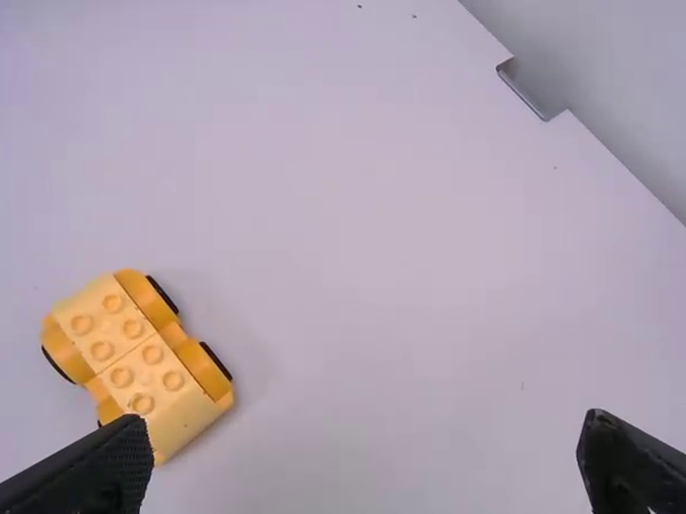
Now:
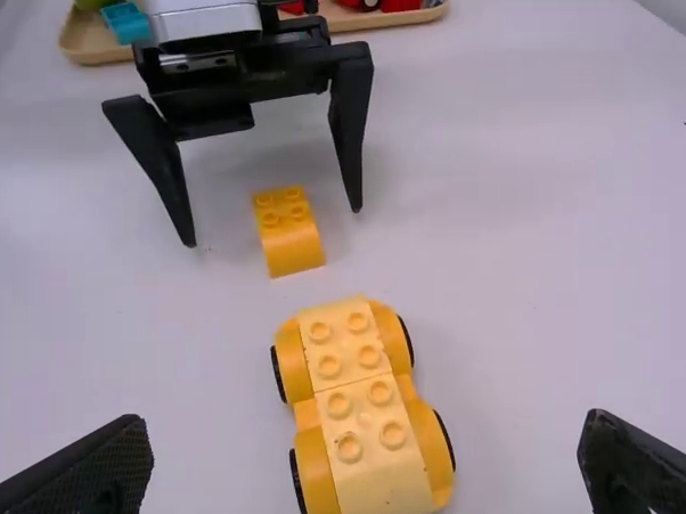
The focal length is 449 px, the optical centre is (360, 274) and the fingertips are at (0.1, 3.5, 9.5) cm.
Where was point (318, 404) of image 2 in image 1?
[103, 382]
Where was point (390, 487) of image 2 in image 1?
[183, 414]
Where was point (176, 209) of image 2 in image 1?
out of view
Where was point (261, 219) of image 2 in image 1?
out of view
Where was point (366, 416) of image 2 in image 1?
[147, 375]
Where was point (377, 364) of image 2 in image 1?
[141, 331]
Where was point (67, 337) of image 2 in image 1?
out of view
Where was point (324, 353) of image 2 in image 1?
[92, 341]
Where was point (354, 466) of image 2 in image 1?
[151, 413]
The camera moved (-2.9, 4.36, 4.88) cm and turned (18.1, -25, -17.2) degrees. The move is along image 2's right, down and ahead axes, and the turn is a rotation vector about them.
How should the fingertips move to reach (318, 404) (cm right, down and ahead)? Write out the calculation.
Match in image 1: (103, 382)
Lens distortion: small
Corrected for the turn = (103, 382) rotated by (-18.1, 25, 17.2) degrees = (269, 466)
Parallax in y = 466 − 404 = 62 px
Pixels from centre = 466 − 274 = 192 px
Depth = (focal length × move down − pixels from centre × move ahead) / parallax = (449 × 4.36 − 192 × 4.88) / 62 = (1957.64 − 936.96) / 62 = 1020.68 / 62 = 16.5 cm
Right of the camera = (x − centre x) × depth / focal length = (318 − 360) × 16.5 / 449 = -1.5 cm
Down from the camera = (y − centre y) × depth / focal length = (404 − 274) × 16.5 / 449 = 4.8 cm
From the fingertips = (right, down, depth) − fingertips = (-1.5, 4.8, 16.5) − (0.1, 3.5, 9.5) = (-1.6, 1.3, 7.0) cm
Between the fingers? no
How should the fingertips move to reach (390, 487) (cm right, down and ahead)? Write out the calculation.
Match in image 1: (183, 414)
Lens distortion: small
Corrected for the turn = (183, 414) rotated by (-18.1, 25, 17.2) degrees = (320, 533)
Parallax in x = 320 − 390 = -70 px
Pixels from centre = 320 − 360 = -40 px
Depth = (focal length × move right − pixels from centre × move ahead) / parallax = (449 × (-2.9) − (-40) × 4.88) / (-70) = (-1302.1 − (-195.2)) / (-70) = -1106.9 / (-70) = 15.8 cm
Right of the camera = (x − centre x) × depth / focal length = (390 − 360) × 15.8 / 449 = 1.1 cm
Down from the camera = (y − centre y) × depth / focal length = (487 − 274) × 15.8 / 449 = 7.5 cm
From the fingertips = (right, down, depth) − fingertips = (1.1, 7.5, 15.8) − (0.1, 3.5, 9.5) = (1.0, 4.0, 6.3) cm
Between the fingers? no
